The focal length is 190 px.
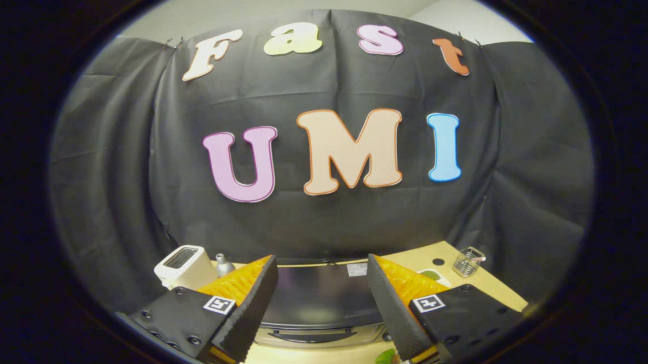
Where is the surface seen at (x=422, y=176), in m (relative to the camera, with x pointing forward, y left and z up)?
(0.641, -0.372, 0.027)

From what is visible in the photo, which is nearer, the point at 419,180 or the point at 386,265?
the point at 386,265

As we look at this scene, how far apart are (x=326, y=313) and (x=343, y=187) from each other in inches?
18.41

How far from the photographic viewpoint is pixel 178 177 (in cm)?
61.2

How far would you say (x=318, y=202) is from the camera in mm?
653

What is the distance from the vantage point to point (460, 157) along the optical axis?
625 millimetres

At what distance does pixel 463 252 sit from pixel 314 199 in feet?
2.03

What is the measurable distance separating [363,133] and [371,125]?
4.1 centimetres

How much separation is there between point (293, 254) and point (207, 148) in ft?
1.96

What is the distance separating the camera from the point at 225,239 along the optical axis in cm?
68.0

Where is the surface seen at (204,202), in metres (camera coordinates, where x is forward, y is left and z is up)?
(0.646, 0.485, -0.095)

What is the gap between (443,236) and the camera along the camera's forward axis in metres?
0.71

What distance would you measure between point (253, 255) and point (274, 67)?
2.849ft

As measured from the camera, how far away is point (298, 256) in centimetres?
71.1

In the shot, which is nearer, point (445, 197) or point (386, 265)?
point (386, 265)

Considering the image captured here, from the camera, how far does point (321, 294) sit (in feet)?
0.99

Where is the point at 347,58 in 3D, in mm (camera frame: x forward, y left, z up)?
(542, -84, 524)

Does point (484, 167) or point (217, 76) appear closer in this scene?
point (217, 76)

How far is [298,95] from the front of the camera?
0.57 metres

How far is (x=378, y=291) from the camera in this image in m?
0.10

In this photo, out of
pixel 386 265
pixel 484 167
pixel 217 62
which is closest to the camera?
pixel 386 265

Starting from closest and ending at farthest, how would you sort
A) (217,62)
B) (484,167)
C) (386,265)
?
(386,265)
(217,62)
(484,167)

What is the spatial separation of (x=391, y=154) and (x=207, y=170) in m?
0.69
